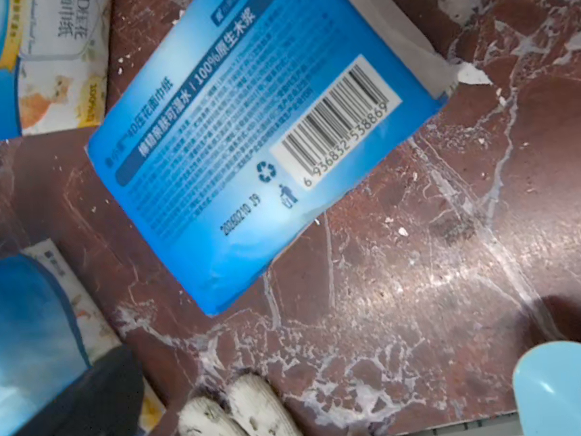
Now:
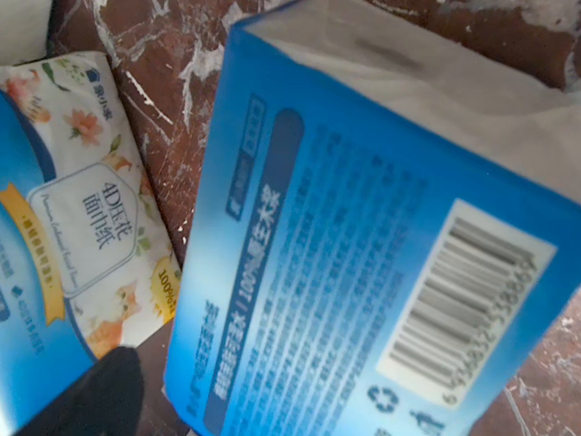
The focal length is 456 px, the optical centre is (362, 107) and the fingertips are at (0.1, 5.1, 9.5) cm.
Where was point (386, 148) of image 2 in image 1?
[333, 11]
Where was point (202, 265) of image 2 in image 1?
[174, 51]
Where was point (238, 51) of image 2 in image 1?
out of view
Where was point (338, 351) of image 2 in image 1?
[249, 132]
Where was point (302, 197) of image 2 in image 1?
[269, 22]
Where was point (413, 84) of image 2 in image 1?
out of view
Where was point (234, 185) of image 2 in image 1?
[224, 1]
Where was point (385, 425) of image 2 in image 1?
[259, 191]
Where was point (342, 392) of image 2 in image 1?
[239, 162]
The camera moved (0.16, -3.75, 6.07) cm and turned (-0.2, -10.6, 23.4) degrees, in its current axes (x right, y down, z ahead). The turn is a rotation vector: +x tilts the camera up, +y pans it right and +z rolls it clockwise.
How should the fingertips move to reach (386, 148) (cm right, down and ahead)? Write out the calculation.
In image 1: (333, 11)
Lens distortion: small, but non-square pixels can throw off triangulation
Depth ≈ 9.2 cm
Right of the camera = (x - centre x) × depth / focal length = (386 - 362) × 9.2 / 456 = 0.5 cm
Down from the camera = (y - centre y) × depth / focal length = (148 - 107) × 9.2 / 456 = 0.8 cm
Offset = (right, down, depth) - fingertips = (0.5, 0.8, 9.2) - (0.1, 5.1, 9.5) = (0.4, -4.3, -0.3) cm
Between the fingers? no
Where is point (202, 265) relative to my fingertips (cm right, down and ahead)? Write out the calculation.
In image 1: (174, 51)
Lens distortion: small, but non-square pixels can throw off triangulation
Depth ≈ 12.3 cm
Right of the camera ≈ -4.3 cm
Down from the camera ≈ 4.0 cm
Offset = (right, down, depth) - fingertips = (-4.3, 4.0, 12.3) - (0.1, 5.1, 9.5) = (-4.4, -1.1, 2.8) cm
Between the fingers? no
